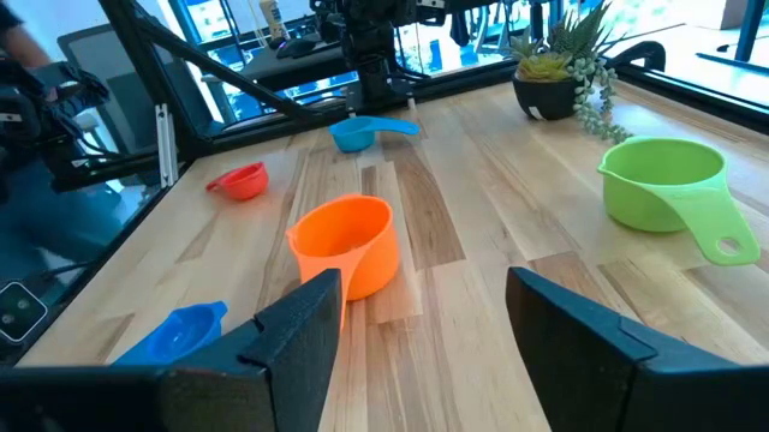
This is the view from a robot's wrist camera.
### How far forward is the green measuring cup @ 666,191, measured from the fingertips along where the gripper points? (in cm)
Approximately 15.9 centimetres.

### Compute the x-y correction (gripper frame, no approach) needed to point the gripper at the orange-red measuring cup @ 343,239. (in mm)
Left: 54 millimetres, then down: 84 millimetres.

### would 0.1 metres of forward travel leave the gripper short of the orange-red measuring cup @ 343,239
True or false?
True.

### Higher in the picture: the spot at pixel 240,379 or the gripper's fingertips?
The gripper's fingertips.

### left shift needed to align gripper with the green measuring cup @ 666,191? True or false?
False.

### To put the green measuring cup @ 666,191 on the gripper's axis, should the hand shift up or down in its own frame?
Down.

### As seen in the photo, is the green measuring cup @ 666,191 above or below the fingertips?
Above.

